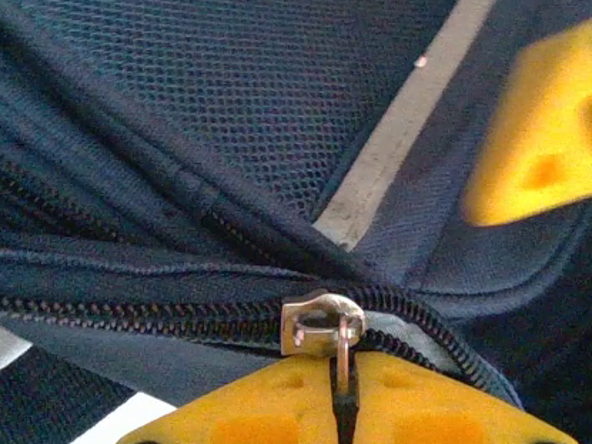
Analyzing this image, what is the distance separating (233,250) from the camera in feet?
0.383

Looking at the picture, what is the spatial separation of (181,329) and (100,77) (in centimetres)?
5.5

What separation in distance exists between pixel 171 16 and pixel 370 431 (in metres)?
0.099

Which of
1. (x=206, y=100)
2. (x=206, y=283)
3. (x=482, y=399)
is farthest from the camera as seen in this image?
(x=206, y=100)

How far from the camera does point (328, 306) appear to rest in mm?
87

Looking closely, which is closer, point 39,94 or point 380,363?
point 380,363

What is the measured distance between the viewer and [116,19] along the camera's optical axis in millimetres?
120

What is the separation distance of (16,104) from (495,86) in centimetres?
11.8

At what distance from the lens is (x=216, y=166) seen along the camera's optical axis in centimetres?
11.7

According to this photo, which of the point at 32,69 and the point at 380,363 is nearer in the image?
the point at 380,363

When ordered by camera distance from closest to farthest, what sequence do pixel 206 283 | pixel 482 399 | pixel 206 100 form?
pixel 482 399, pixel 206 283, pixel 206 100

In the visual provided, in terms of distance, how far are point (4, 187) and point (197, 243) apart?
0.038m

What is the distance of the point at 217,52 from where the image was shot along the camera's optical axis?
129mm

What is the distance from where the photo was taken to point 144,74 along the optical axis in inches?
4.71

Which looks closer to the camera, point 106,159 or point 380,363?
point 380,363

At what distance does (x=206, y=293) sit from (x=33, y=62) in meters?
0.059

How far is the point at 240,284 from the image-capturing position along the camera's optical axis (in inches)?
3.81

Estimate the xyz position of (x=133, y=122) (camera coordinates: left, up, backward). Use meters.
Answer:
(0.032, 0.020, -0.113)

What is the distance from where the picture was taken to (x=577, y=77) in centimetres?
8.2

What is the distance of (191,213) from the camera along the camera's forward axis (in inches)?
4.58

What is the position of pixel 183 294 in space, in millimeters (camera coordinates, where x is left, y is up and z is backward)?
(19, -12, -96)

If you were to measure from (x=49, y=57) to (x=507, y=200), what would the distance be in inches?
3.55

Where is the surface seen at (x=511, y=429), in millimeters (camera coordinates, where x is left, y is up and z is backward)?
(-26, -25, -68)
